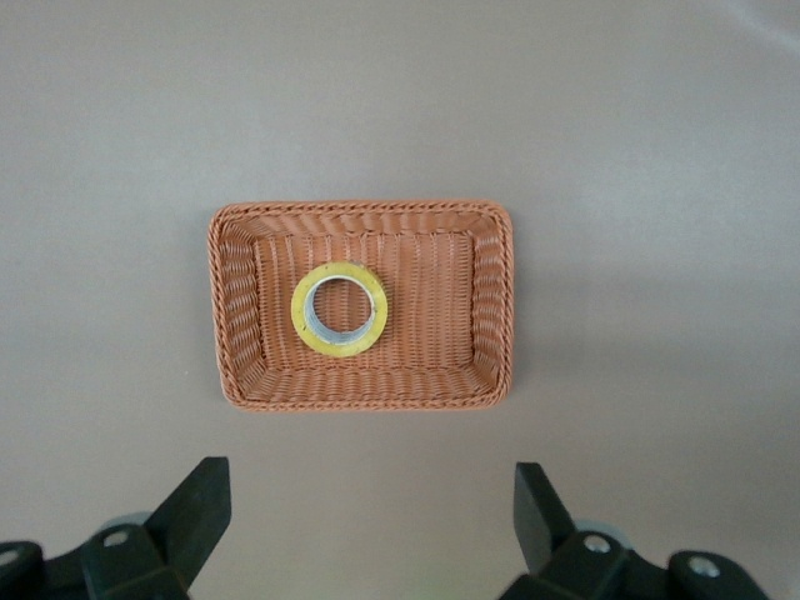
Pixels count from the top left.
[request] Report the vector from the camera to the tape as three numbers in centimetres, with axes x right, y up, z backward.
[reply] (-9.8, -3.9, -57.3)
